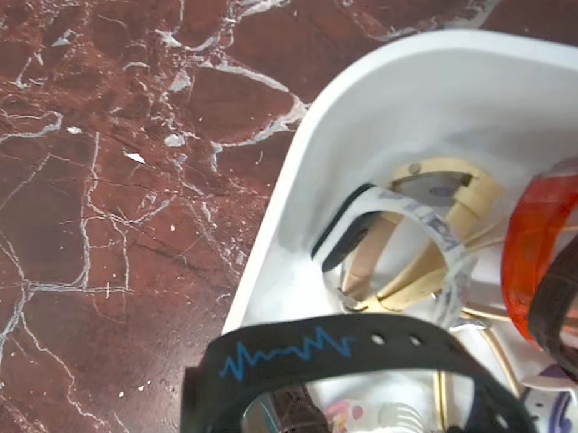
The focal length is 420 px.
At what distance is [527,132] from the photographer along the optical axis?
0.589ft

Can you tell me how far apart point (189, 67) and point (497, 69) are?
0.154 metres

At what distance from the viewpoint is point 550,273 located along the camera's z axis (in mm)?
160

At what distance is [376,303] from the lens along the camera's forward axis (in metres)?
0.190

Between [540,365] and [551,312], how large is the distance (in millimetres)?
57

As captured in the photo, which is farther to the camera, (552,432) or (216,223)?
(216,223)

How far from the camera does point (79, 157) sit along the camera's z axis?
252 mm

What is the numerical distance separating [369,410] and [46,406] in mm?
208

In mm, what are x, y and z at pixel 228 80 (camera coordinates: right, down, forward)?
(-35, -70, 234)

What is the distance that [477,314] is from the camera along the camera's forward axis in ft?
0.651

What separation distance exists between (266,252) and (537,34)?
0.149 metres

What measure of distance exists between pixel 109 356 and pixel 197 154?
130mm

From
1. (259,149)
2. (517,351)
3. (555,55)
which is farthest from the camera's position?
(259,149)

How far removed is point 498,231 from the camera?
191 mm

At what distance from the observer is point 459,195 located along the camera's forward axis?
0.581 ft

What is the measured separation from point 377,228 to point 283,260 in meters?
0.045

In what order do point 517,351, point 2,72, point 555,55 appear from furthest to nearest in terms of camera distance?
1. point 2,72
2. point 517,351
3. point 555,55

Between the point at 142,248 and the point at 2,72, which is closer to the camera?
the point at 142,248

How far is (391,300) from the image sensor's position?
18.8cm

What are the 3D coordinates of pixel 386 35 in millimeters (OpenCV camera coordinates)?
(44, -81, 219)

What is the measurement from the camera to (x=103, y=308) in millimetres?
247

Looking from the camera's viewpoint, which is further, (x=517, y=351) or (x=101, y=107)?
(x=101, y=107)

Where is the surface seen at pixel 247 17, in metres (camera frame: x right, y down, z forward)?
(-0.025, -0.101, 0.233)
